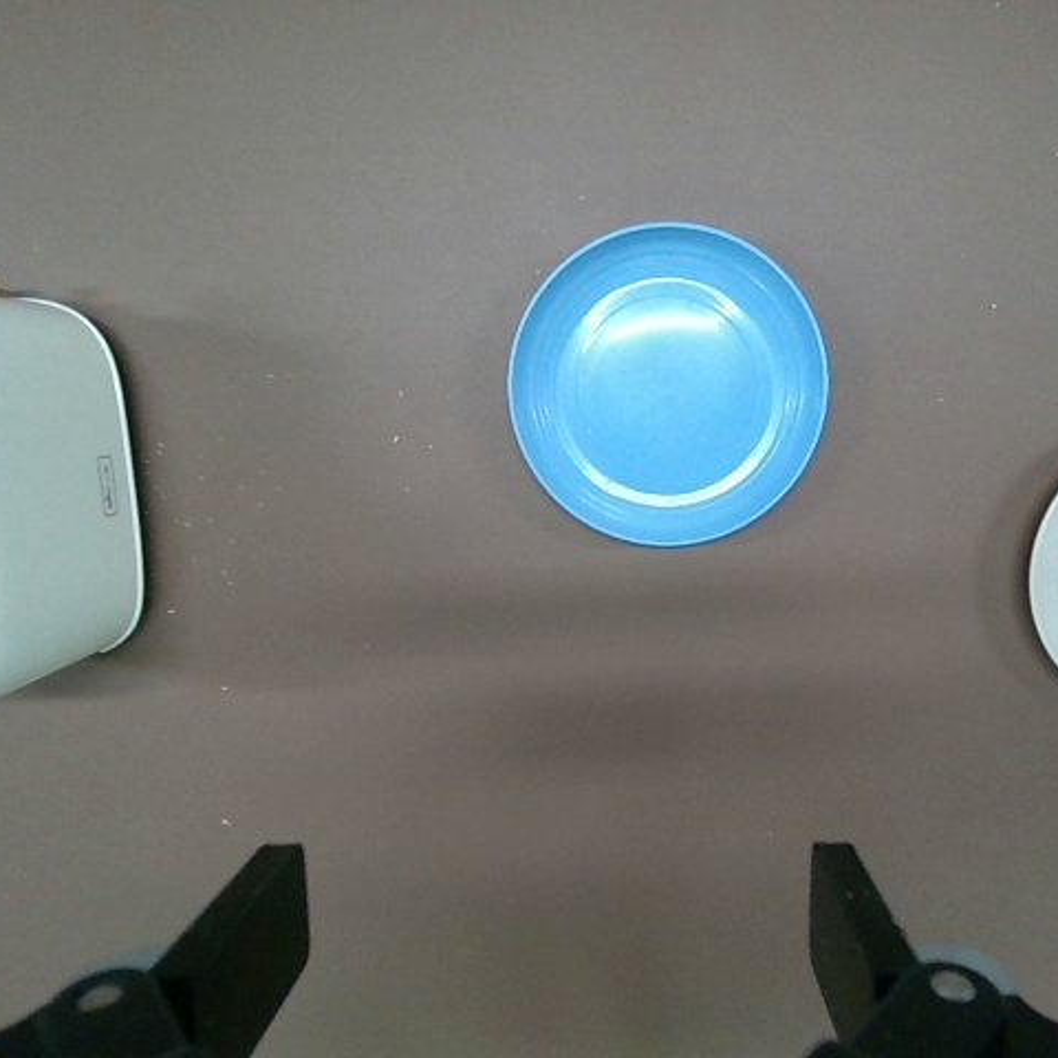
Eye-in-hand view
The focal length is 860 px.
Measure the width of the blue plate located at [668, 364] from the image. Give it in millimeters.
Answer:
Around 197 mm across.
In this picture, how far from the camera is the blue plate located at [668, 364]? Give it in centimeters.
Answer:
It's roughly 54.5 cm from the lens.
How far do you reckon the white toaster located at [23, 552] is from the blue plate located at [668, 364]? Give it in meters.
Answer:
It's about 0.381 m.
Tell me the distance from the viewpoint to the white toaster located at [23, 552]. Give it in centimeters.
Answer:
About 45.1 cm.
